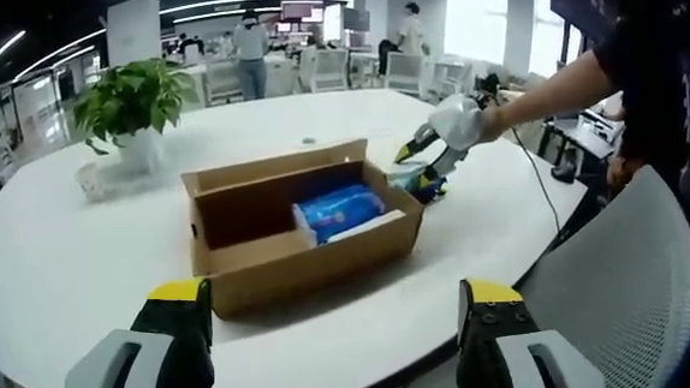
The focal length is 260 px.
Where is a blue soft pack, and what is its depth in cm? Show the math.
Location: (339, 204)
Endpoints: (302, 226), (380, 199)
Span in the image = √((380 - 302)² + (226 - 199)²) = 83 px
Actual span ≈ 12.7 cm
Depth = focal length × actual span / span in the image = 260 × 12.7 / 83 = 39.8 cm
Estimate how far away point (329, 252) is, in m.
0.279
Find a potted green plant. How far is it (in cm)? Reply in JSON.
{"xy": [129, 106], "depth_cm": 44.2}
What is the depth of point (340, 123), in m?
0.857
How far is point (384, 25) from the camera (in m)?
6.002
